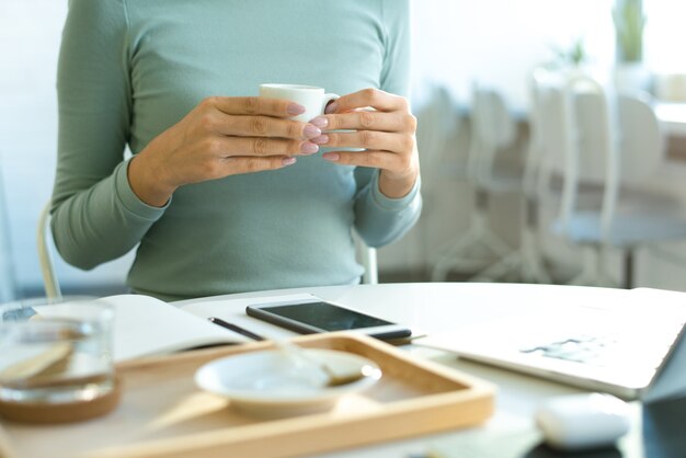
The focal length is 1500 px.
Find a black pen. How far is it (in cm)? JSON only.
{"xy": [236, 329], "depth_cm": 137.9}
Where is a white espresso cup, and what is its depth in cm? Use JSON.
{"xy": [300, 98], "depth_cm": 150.5}
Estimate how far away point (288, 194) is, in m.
1.802
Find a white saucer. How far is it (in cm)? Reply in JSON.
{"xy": [283, 381], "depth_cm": 114.9}
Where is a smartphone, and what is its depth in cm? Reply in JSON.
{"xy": [324, 318], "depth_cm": 140.3}
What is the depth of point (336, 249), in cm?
183.2
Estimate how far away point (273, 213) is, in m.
1.792
